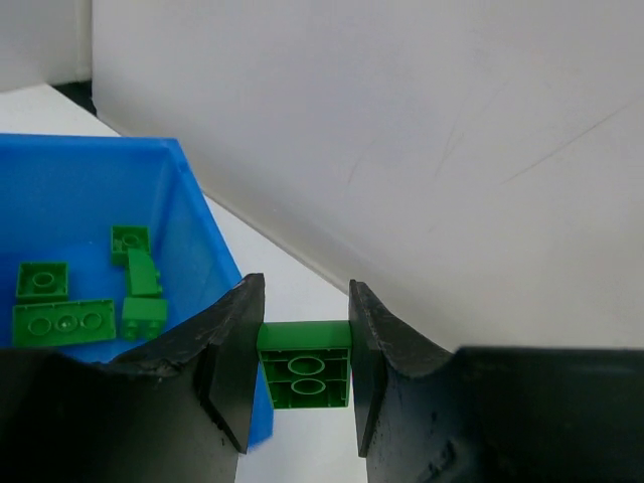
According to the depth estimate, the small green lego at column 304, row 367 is 5.6 inches from the camera.
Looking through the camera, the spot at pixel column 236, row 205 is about 19.9 inches away.
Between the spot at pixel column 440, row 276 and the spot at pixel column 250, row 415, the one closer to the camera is the spot at pixel column 250, row 415.
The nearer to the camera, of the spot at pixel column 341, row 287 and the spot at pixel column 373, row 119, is the spot at pixel column 373, row 119.
